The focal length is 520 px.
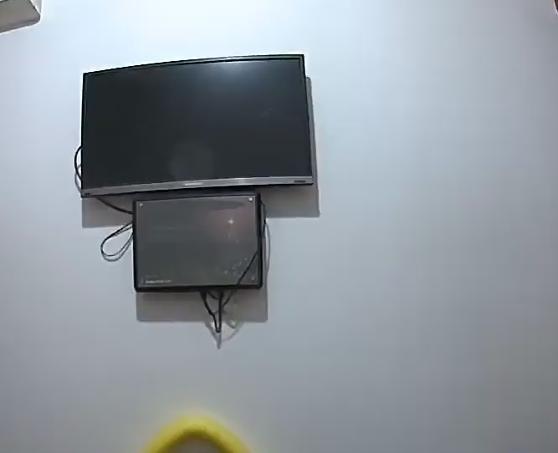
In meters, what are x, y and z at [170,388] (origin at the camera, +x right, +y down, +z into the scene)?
(-0.343, 0.508, 1.554)

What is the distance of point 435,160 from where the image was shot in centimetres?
166.3

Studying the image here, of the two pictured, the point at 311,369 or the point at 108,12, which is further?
the point at 108,12

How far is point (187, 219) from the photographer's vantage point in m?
1.548

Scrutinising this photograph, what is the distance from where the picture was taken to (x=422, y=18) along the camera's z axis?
5.694ft

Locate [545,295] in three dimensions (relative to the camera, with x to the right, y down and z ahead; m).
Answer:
(0.926, 0.187, 1.612)

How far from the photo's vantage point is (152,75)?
161.8cm

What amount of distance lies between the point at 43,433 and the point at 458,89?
6.091ft

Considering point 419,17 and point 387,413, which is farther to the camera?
point 419,17

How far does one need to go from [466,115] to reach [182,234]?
3.393 ft

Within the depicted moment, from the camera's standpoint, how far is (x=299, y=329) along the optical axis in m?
1.584

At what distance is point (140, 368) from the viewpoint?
5.119 ft

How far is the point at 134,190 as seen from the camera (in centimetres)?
156.8

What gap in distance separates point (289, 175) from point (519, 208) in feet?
2.606

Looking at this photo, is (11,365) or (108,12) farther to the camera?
(108,12)

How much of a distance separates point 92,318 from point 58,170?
1.713 ft

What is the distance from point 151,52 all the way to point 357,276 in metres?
1.026

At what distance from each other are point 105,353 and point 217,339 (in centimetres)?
37.1

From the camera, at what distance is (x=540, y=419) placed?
1.559 meters

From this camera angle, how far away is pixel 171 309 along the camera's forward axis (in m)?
1.589

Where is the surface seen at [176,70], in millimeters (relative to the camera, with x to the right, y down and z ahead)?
(-314, -520, 1622)
